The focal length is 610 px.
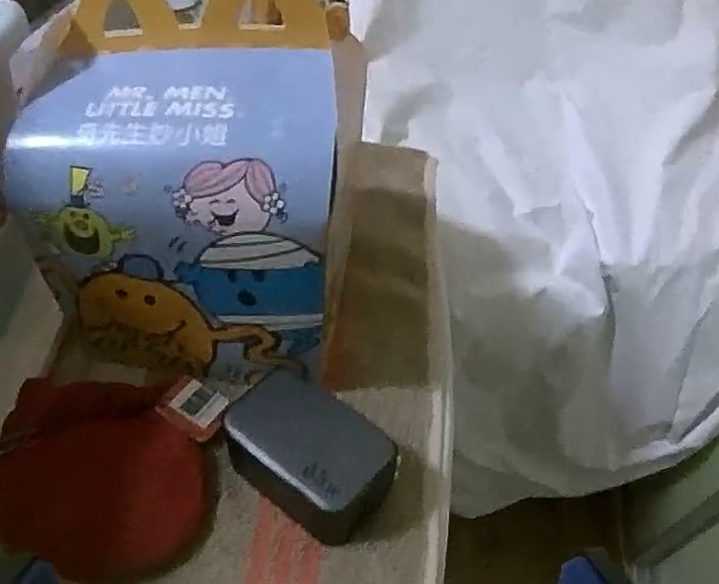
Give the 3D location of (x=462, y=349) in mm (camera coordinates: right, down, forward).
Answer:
(96, 52, 560)

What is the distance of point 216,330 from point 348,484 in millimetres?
88

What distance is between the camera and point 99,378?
11.34 inches

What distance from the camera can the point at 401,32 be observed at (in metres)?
0.561

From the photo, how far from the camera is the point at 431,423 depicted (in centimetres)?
28.8

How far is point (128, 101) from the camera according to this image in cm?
21.3

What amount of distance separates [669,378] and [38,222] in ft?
1.923

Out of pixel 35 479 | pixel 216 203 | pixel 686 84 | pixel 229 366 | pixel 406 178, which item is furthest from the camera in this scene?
pixel 686 84

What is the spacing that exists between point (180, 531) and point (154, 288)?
10.2 centimetres

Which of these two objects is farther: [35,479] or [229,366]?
[229,366]

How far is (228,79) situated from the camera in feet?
0.709

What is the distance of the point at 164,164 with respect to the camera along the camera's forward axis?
20.3cm

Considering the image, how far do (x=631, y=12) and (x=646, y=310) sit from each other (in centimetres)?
32.7

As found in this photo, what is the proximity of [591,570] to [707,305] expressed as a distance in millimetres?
536

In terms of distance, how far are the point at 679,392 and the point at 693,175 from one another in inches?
8.91

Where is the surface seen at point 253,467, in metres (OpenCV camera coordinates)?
(-0.044, 0.072, 0.241)

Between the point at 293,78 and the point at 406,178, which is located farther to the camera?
the point at 406,178

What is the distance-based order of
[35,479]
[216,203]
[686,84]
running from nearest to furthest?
[216,203]
[35,479]
[686,84]

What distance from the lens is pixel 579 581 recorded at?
0.099 m

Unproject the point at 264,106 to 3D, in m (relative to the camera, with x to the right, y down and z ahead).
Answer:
(-0.033, -0.067, 0.209)

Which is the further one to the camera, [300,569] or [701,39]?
[701,39]

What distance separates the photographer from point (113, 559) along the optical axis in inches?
8.50

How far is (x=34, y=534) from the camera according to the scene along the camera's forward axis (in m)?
0.217
